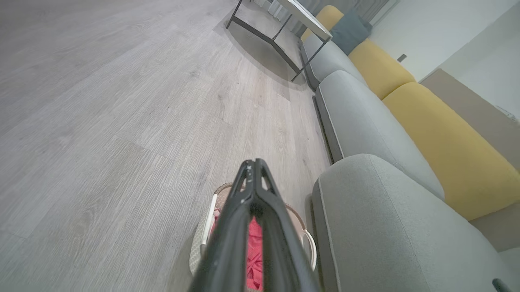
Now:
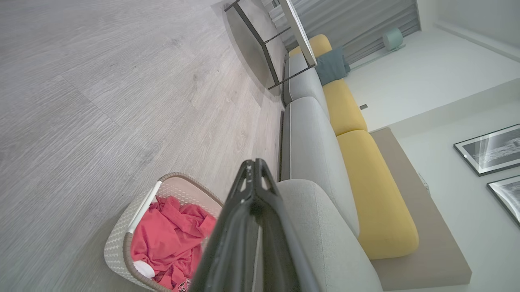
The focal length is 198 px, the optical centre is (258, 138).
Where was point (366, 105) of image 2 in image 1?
[404, 55]
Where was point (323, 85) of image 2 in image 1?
[348, 54]
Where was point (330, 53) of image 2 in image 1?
[343, 20]
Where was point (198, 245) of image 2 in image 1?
hidden
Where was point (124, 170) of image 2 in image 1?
[187, 195]
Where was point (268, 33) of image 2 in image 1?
[273, 30]
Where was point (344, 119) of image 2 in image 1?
[384, 79]
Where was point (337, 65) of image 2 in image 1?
[356, 28]
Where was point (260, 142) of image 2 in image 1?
[300, 133]
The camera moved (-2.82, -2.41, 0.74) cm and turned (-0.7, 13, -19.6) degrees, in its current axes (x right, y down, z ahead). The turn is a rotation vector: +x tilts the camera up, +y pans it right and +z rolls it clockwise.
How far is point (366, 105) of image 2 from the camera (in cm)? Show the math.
Match in image 1: (404, 55)
Lens distortion: small
With the camera's turn undone = (404, 55) rotated by (0.7, -13, 19.6) degrees = (361, 103)
Shift in x = 361 − 366 = -5 px, too small to triangulate
Depth ≈ 292.2 cm
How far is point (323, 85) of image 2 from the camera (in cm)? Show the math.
Match in image 1: (348, 54)
Lens distortion: small
With the camera's turn undone = (348, 54) rotated by (0.7, -13, 19.6) degrees = (320, 83)
Shift in x = 320 − 323 = -3 px, too small to triangulate
Depth ≈ 317.1 cm
